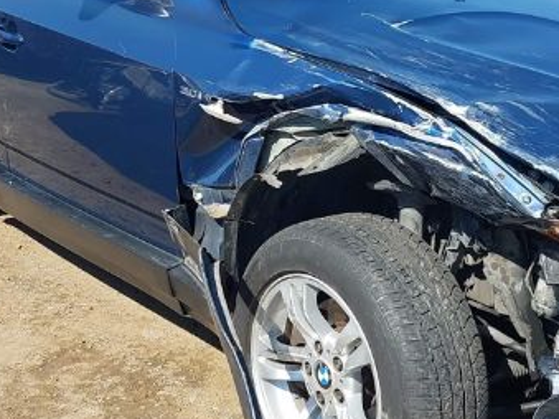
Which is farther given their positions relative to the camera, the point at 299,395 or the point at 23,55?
the point at 23,55

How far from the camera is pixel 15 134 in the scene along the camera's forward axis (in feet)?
13.6

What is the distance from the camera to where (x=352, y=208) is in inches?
125

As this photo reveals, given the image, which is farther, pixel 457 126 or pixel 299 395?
pixel 299 395

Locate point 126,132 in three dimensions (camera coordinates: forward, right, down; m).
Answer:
(3.49, -0.48, -0.24)

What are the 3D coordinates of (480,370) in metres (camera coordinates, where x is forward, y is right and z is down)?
(2.61, 0.48, 0.38)

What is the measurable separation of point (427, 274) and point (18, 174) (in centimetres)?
210

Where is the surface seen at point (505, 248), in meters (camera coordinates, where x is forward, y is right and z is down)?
(2.65, 0.55, 0.10)

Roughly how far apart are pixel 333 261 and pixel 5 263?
8.68 feet

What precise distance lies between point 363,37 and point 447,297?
81 cm

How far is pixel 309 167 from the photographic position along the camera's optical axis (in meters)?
2.88

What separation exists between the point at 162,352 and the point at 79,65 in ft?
3.71

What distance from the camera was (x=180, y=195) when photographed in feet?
11.0

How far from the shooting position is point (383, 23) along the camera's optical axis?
3.11 metres

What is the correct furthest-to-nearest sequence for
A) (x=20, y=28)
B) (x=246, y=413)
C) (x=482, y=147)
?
(x=20, y=28) → (x=246, y=413) → (x=482, y=147)

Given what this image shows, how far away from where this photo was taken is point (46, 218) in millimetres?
4113

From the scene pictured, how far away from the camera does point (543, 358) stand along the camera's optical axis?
2531 millimetres

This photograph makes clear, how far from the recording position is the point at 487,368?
2.74m

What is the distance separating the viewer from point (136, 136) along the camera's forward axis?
3450 millimetres

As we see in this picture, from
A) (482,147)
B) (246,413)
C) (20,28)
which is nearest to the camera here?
(482,147)

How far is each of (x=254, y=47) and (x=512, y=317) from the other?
3.49ft

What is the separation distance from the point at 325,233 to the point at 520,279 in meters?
0.52
